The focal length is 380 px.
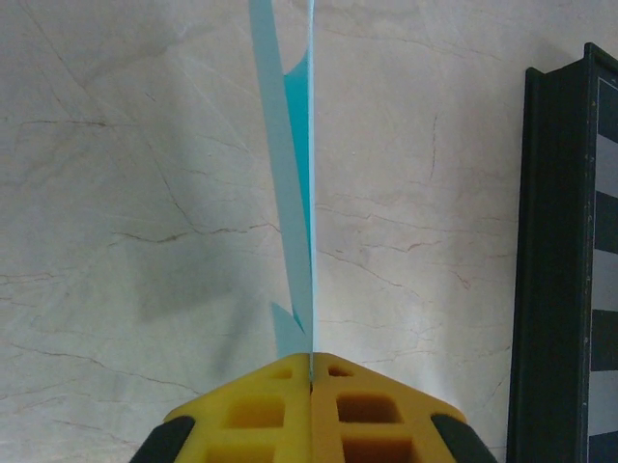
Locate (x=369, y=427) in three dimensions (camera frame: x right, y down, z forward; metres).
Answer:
(0.010, 0.031, 0.060)

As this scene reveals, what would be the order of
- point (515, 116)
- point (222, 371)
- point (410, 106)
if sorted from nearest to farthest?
point (222, 371) → point (410, 106) → point (515, 116)

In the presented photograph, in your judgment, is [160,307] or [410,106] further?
[410,106]

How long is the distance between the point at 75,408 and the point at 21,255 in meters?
0.062

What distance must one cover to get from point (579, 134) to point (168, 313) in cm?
28.4

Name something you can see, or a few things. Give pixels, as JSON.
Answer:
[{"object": "paper", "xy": [294, 193]}]

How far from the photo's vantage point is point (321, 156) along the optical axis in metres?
0.202

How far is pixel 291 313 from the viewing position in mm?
191

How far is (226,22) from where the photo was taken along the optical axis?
179mm

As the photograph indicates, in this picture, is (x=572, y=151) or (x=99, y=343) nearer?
(x=99, y=343)

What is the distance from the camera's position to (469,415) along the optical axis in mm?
250

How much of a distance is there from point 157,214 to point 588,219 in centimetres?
26.4

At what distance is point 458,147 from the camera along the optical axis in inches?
9.95

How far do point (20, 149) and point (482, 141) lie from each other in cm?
26.4

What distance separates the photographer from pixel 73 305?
146 millimetres

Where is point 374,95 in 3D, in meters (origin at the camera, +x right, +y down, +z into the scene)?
(0.040, -0.080, 0.220)

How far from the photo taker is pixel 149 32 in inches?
6.41

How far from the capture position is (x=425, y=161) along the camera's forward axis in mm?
238
